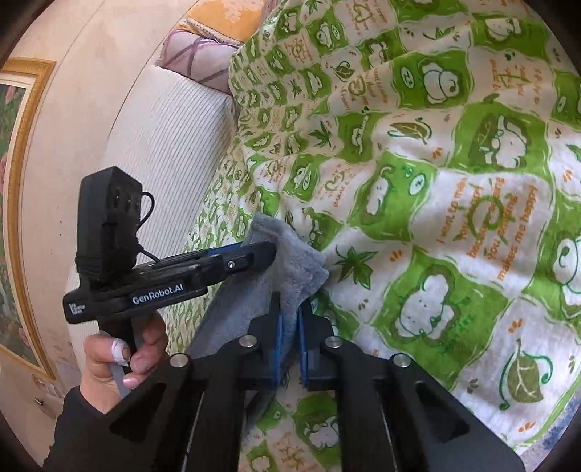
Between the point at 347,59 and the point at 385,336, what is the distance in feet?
0.641

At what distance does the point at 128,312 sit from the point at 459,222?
6.32 inches

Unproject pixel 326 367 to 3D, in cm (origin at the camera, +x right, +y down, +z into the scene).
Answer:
(1.4, 4.6, 7.1)

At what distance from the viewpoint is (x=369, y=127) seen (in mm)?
115

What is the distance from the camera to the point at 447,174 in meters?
0.067

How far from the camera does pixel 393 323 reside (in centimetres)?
7.9

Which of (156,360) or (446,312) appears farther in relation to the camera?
(156,360)

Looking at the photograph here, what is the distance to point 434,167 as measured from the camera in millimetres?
73

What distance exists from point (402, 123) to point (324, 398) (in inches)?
5.84

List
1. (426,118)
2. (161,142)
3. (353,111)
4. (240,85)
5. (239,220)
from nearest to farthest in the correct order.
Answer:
(426,118) < (353,111) < (239,220) < (240,85) < (161,142)

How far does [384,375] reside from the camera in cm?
6.2

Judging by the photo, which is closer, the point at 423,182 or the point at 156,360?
the point at 423,182

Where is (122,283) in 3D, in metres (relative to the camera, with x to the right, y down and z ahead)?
(-0.099, 0.026, 0.104)

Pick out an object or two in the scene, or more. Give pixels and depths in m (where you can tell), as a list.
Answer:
- white ribbed cushion [174,145]: 0.465 m
- cream wall [73,127]

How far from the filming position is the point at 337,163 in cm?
14.2

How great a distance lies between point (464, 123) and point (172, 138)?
57.1cm

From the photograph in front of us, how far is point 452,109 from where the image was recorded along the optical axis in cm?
7.2

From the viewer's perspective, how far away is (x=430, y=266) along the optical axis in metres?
0.071
